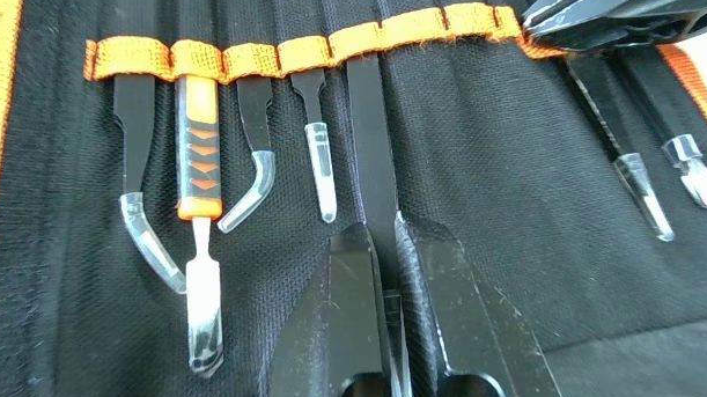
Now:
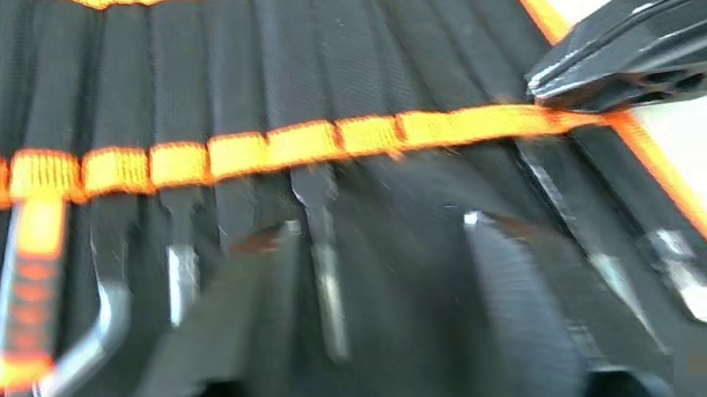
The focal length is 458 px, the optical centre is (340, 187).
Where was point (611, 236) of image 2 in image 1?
[638, 145]
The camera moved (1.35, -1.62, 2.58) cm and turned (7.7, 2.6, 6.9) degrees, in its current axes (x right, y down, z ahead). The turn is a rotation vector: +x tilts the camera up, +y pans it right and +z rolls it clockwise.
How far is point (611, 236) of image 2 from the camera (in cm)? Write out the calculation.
In image 1: (638, 145)
Lens distortion: small
Without the rotation = (638, 145) rotated by (-7.7, -2.6, -6.9) degrees = (604, 174)
Shift in y = 174 - 236 = -62 px
Pixels from centre = 174 - 187 = -13 px
Depth = (focal length * move down - pixels from centre * move ahead) / shift = (458 * (-1.62) - (-13) * 2.58) / (-62) = (-741.96 - (-33.54)) / (-62) = -708.42 / (-62) = 11.4 cm
